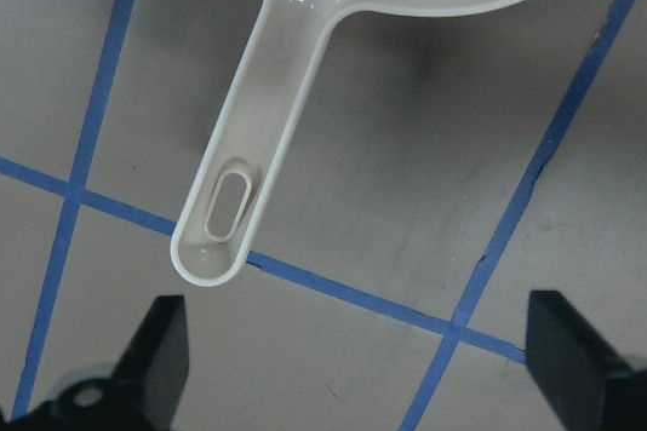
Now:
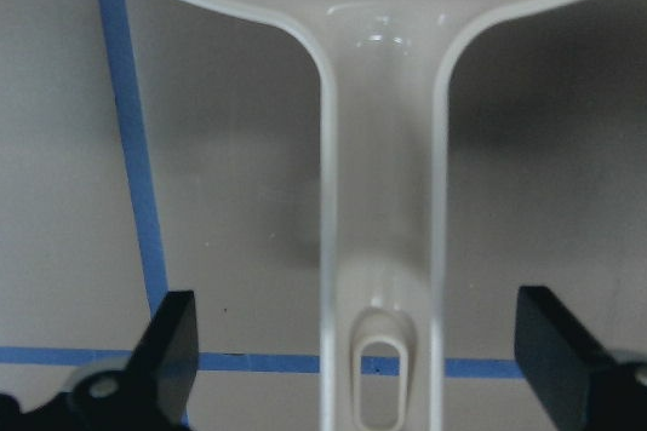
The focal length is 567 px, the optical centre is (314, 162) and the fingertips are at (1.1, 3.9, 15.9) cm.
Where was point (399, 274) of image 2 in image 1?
[263, 143]
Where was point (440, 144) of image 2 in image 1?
[312, 69]
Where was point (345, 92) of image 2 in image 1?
[271, 23]
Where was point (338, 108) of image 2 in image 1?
[263, 31]
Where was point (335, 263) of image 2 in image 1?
[229, 114]
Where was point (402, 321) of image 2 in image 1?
[255, 171]
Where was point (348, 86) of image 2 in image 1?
[274, 21]
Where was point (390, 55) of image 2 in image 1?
[305, 12]
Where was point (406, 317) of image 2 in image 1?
[258, 169]
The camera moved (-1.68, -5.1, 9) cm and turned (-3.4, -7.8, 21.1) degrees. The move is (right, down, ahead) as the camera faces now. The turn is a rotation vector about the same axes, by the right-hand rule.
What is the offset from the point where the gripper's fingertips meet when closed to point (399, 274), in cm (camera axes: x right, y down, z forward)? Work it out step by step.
In image 1: (263, 143)
Lens distortion: small
With the camera's turn undone = (263, 143) rotated by (3.4, 7.8, -21.1) degrees = (329, 116)
Disparity in y = 116 - 274 = -158 px
Pixels from centre = 116 - 162 = -46 px
Depth = (focal length × move down - pixels from centre × move ahead) / disparity = (567 × (-5.1) - (-46) × 9) / (-158) = (-2891.7 - (-414)) / (-158) = -2477.7 / (-158) = 15.7 cm
Right of the camera = (x - centre x) × depth / focal length = (399 - 314) × 15.7 / 567 = 2.4 cm
Down from the camera = (y - centre y) × depth / focal length = (274 - 162) × 15.7 / 567 = 3.1 cm
From the fingertips = (right, down, depth) - fingertips = (2.4, 3.1, 15.7) - (1.1, 3.9, 15.9) = (1.3, -0.8, -0.2) cm
Between the fingers? yes
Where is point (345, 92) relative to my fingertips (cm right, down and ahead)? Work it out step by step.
In image 1: (271, 23)
Lens distortion: small
With the camera's turn undone = (271, 23) rotated by (3.4, 7.8, -21.1) degrees = (293, 0)
Disparity in y = 0 - 92 = -92 px
Pixels from centre = 0 - 162 = -162 px
Depth = (focal length × move down - pixels from centre × move ahead) / disparity = (567 × (-5.1) - (-162) × 9) / (-92) = (-2891.7 - (-1458)) / (-92) = -1433.7 / (-92) = 15.6 cm
Right of the camera = (x - centre x) × depth / focal length = (345 - 314) × 15.6 / 567 = 0.9 cm
Down from the camera = (y - centre y) × depth / focal length = (92 - 162) × 15.6 / 567 = -1.9 cm
From the fingertips = (right, down, depth) - fingertips = (0.9, -1.9, 15.6) - (1.1, 3.9, 15.9) = (-0.2, -5.8, -0.3) cm
Between the fingers? no
